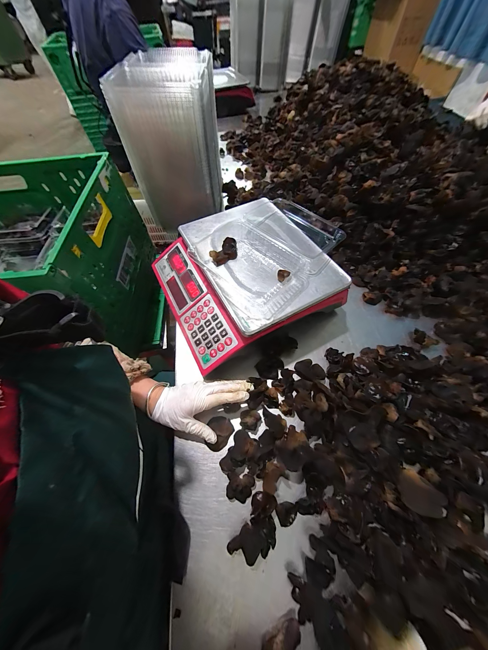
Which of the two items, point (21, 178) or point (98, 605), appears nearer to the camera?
point (98, 605)

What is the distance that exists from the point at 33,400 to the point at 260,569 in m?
0.331

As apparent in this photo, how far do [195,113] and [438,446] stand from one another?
689 mm

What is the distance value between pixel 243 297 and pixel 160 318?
44.7 centimetres

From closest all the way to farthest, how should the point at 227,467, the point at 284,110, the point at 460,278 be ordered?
the point at 227,467 → the point at 460,278 → the point at 284,110

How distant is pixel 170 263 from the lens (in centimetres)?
46.4

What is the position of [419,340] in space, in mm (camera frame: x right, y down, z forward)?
(351, 30, 422)

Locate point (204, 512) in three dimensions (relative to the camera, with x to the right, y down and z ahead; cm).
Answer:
(-5.6, 26.6, 29.9)

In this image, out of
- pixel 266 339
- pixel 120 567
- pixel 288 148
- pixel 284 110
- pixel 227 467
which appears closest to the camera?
pixel 120 567

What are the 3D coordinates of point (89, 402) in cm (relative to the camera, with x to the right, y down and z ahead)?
(-14.9, 7.5, 20.4)

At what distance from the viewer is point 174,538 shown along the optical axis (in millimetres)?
276

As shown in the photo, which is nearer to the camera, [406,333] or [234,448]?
[234,448]

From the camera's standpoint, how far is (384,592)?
236 millimetres

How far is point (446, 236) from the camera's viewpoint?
470 millimetres

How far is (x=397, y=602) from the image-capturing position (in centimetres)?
22.9

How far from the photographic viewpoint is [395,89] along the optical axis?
662 millimetres

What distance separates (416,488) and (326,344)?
24.2cm

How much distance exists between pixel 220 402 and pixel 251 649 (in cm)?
26.4

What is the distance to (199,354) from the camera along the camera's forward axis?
37.4 centimetres

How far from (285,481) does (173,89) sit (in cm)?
66.1

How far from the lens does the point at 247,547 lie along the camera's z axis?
0.265 m

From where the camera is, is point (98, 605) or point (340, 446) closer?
point (98, 605)

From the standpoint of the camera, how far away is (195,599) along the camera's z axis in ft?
0.845
